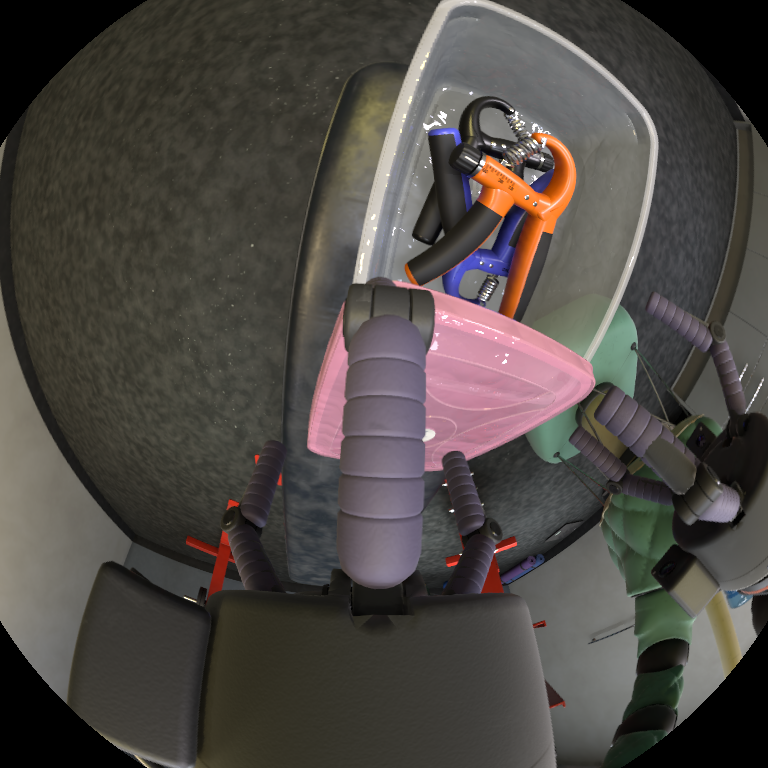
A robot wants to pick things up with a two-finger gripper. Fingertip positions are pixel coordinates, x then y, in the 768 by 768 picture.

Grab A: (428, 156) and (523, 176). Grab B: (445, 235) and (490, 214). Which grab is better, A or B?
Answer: A

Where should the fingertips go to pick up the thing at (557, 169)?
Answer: [[447, 207], [487, 242]]

